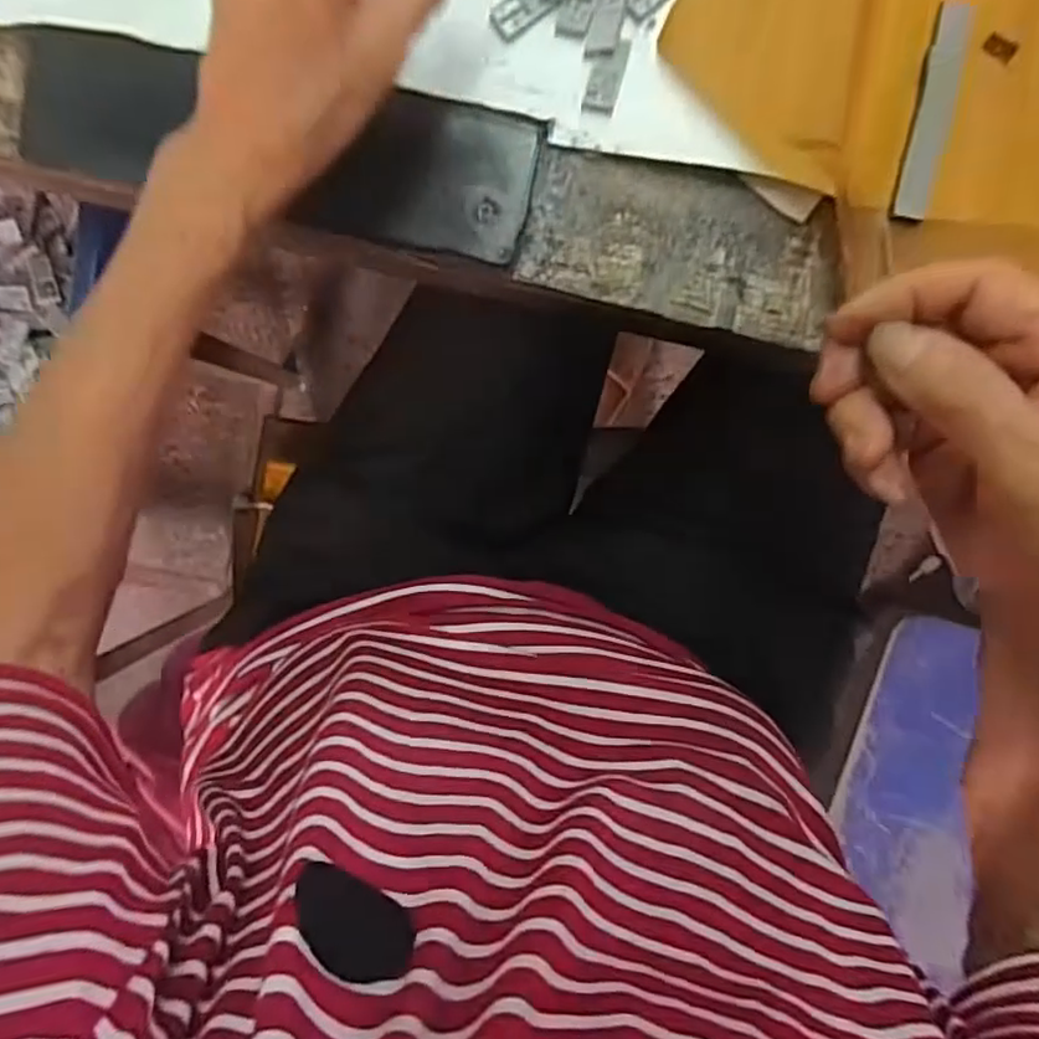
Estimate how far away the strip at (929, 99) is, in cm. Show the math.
Edge pixels: (959, 1), (909, 221)
Real size ≈ 9.0 cm
Size in pixels = √((959 − 909)² + (221 − 1)²) = 226 px
Focal length ≈ 750 px
Distance = focal length × real size ÷ size in pixels = 750 × 9.0 ÷ 226 = 29.9 cm
